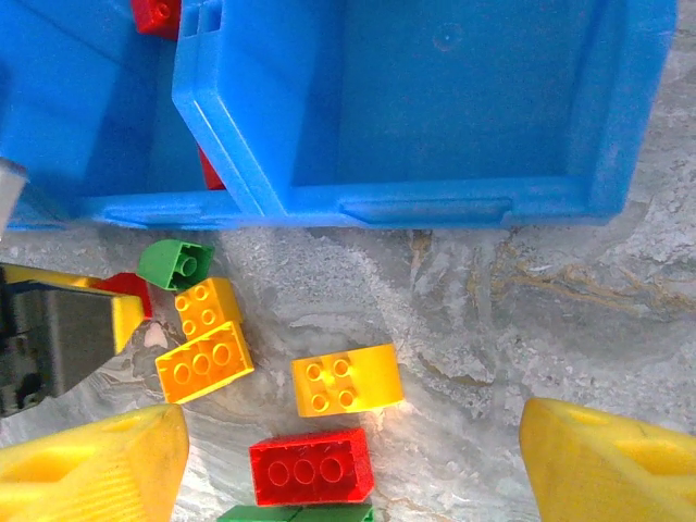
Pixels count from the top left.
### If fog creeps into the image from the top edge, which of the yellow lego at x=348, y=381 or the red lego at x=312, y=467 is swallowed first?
the yellow lego

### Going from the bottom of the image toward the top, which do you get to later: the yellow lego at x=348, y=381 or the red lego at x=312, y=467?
the yellow lego

